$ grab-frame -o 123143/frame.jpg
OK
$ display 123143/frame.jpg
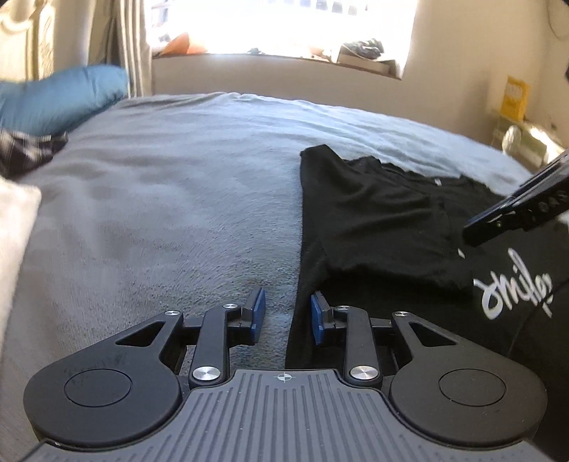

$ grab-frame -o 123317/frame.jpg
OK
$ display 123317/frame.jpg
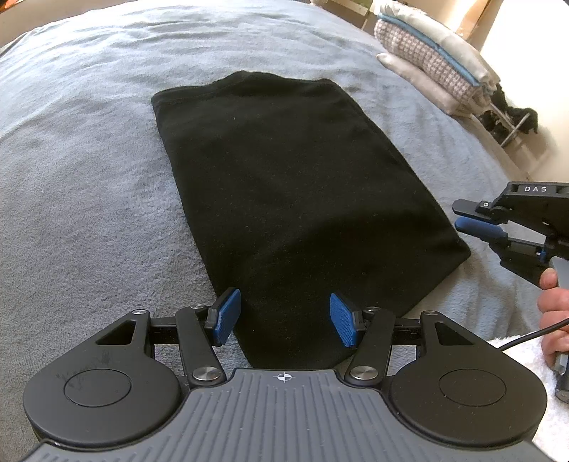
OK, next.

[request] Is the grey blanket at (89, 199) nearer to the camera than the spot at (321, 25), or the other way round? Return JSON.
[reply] {"estimate": "grey blanket at (89, 199)"}
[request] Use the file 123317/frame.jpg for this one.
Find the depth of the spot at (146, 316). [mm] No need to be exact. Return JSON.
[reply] {"estimate_mm": 89}
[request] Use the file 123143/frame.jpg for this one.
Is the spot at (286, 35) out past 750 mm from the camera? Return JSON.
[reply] {"estimate": true}
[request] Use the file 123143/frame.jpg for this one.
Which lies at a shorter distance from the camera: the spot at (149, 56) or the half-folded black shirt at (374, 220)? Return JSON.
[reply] {"estimate": "half-folded black shirt at (374, 220)"}
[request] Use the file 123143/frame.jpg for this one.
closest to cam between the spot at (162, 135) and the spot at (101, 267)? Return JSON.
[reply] {"estimate": "spot at (101, 267)"}
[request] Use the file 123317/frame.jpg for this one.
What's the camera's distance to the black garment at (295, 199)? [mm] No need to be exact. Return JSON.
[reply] {"estimate_mm": 189}
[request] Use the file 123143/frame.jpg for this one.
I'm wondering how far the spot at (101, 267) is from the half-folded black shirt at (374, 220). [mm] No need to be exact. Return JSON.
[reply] {"estimate_mm": 212}
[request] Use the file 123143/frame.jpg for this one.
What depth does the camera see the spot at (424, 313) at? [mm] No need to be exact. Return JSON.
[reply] {"estimate_mm": 143}
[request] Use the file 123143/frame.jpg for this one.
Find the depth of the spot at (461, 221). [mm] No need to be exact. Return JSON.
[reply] {"estimate_mm": 254}
